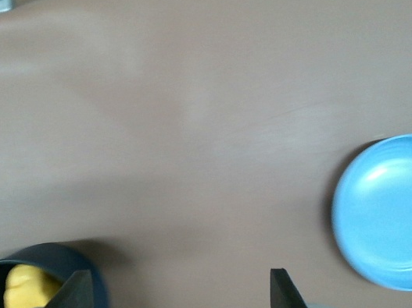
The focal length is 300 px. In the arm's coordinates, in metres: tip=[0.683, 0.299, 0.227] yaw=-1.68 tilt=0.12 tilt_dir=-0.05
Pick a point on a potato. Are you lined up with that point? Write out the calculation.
Potato: at (31, 291)
Spot straight below the gripper: (193, 211)
Gap right in the image ≈ -0.186 m
Gap up in the image ≈ -0.083 m
Image right, in the arm's axes = (cos(yaw), sin(yaw)) = (cos(-1.68), sin(-1.68)) = (-0.109, -0.994)
Image up, in the arm's axes = (-sin(yaw), cos(yaw)) = (0.994, -0.109)
Move = gap right × image right + gap up × image up = -0.186 × (-0.109, -0.994) + (-0.083) × (0.994, -0.109) = (-0.062, 0.194) m
New position = tip + move = (0.683, 0.299) + (-0.062, 0.194) = (0.621, 0.493) m
Length of the move = √((-0.062)² + 0.194²) = 0.204 m
Lined up (within 0.02 m)? 0.204 ≥ 0.02, so no
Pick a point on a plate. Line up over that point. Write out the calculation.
Plate: at (395, 211)
Spot straight below the gripper: (193, 211)
Gap right in the image ≈ 0.267 m
Gap up in the image ≈ -0.006 m
Image right, in the arm's axes = (cos(yaw), sin(yaw)) = (cos(-1.68), sin(-1.68)) = (-0.109, -0.994)
Image up, in the arm's axes = (-sin(yaw), cos(yaw)) = (0.994, -0.109)
Move = gap right × image right + gap up × image up = 0.267 × (-0.109, -0.994) + (-0.006) × (0.994, -0.109) = (-0.035, -0.265) m
New position = tip + move = (0.683, 0.299) + (-0.035, -0.265) = (0.648, 0.034) m
Length of the move = √((-0.035)² + (-0.265)²) = 0.267 m
Lined up already (within 0.02 m)? 0.267 ≥ 0.02, so no
